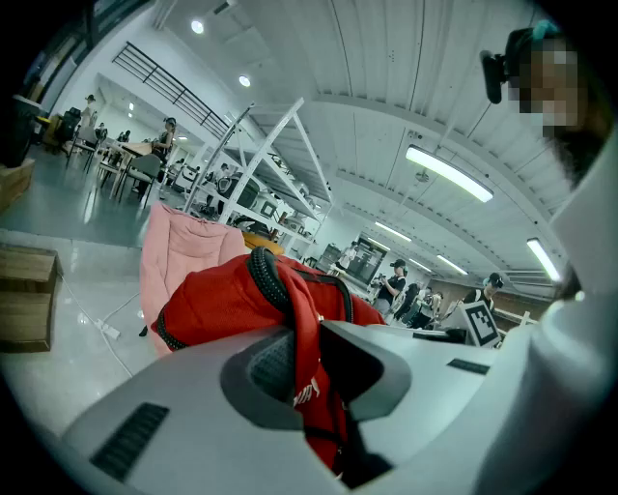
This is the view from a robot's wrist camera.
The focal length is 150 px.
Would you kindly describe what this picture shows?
A wide-angle view from a gripper shows a red bag held at its jaws in front of a pink chair or cloth-like item, inside a large, bright workspace with people, tables, shelving and ceiling lights.
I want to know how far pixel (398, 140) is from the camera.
156 centimeters
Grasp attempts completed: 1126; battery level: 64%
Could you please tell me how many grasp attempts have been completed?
1126 grasp attempts have been completed.
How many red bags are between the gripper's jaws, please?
One red bag.
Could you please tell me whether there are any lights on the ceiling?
Yes, there are lights on the ceiling.
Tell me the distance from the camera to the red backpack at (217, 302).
10 centimeters
